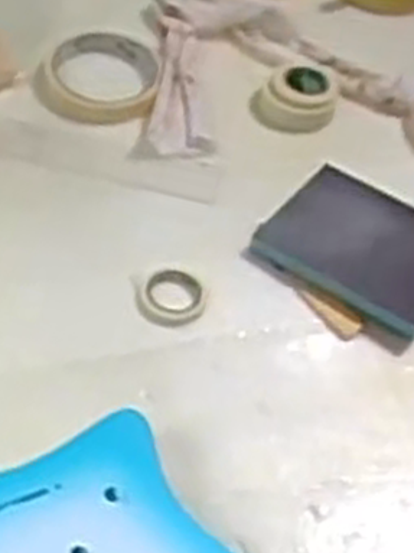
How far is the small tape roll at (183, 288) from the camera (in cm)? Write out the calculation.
Edges: (136, 296), (205, 296)
Physical size ~ 4.4 cm
Size in pixels = 205 - 136 = 69 px
Focal length ~ 1150 px
Depth = focal length * physical size / size in pixels = 1150 * 4.4 / 69 = 73.3 cm
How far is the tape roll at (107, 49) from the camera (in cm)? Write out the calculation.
Edges: (33, 77), (157, 77)
Physical size ~ 9.1 cm
Size in pixels = 157 - 33 = 124 px
Depth = focal length * physical size / size in pixels = 1150 * 9.1 / 124 = 84.4 cm
